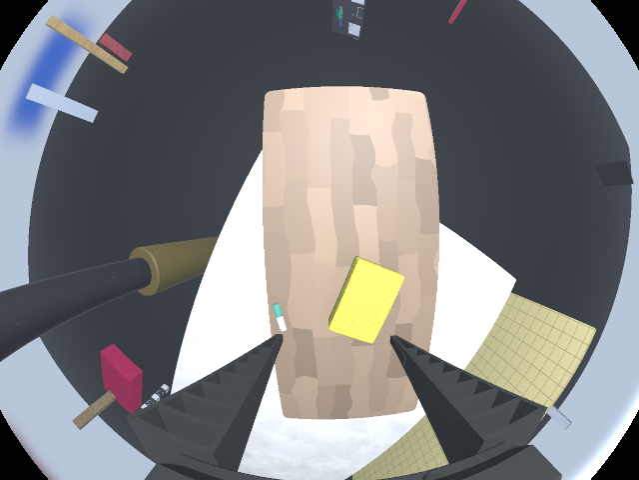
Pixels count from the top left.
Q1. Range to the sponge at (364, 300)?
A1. 11in

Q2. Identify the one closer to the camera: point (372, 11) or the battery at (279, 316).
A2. The battery at (279, 316)

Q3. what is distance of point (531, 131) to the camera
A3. 44in

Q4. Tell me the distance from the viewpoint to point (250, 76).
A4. 46in

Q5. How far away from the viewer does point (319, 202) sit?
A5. 12in

